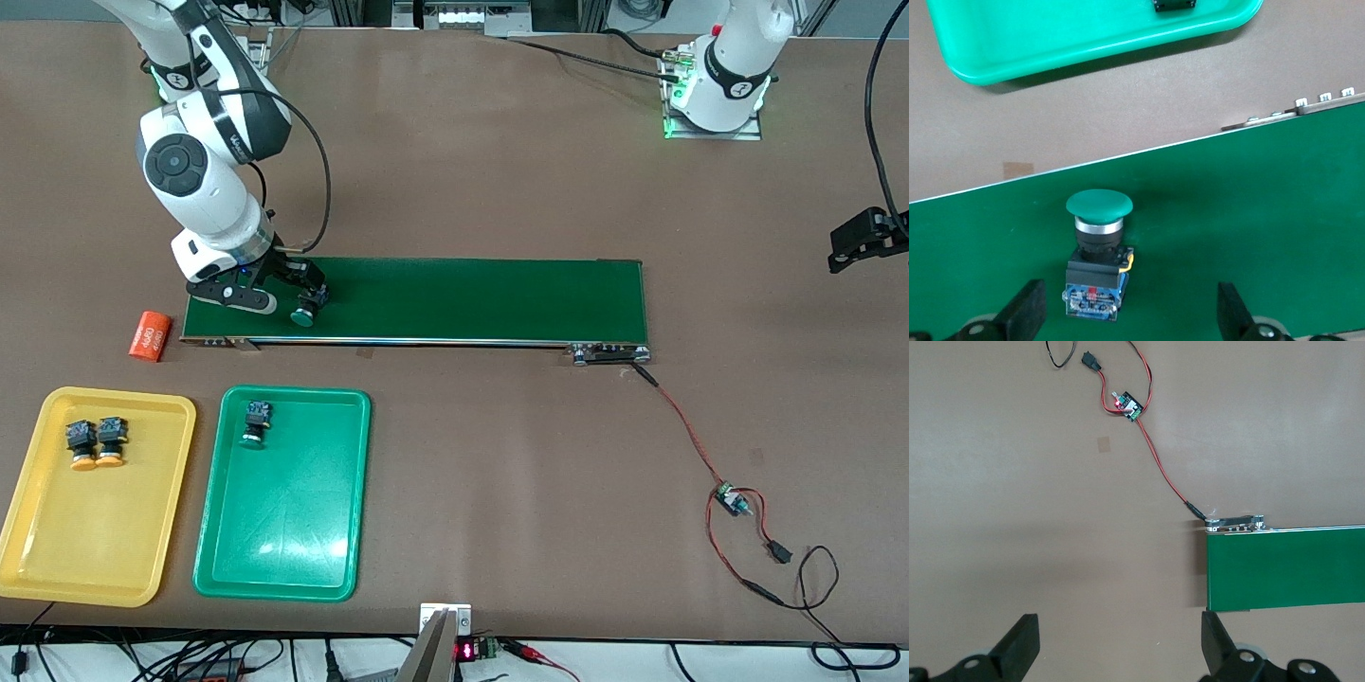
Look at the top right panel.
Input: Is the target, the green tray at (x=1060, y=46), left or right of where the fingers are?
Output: Left
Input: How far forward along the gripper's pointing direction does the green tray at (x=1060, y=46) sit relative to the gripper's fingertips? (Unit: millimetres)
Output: 101 mm
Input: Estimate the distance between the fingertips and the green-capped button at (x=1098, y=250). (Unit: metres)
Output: 0.030 m
